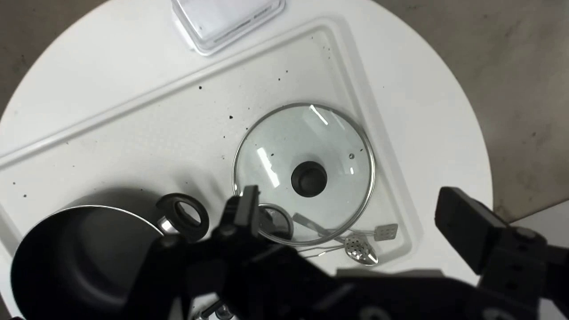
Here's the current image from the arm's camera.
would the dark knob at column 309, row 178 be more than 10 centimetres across Nope
